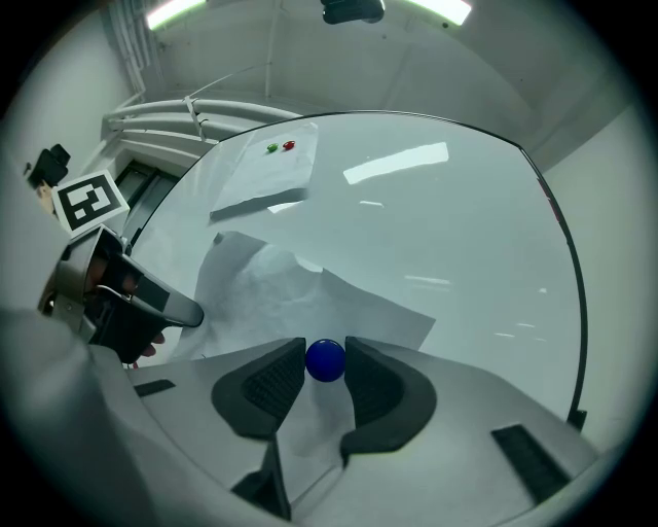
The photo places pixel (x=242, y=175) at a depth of 11.2 in.
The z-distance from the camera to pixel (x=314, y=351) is 4.0 in.
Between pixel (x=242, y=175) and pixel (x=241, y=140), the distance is 14.5 in.
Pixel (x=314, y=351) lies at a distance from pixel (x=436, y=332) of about 3.9 in.
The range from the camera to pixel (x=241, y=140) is 18.3 in.
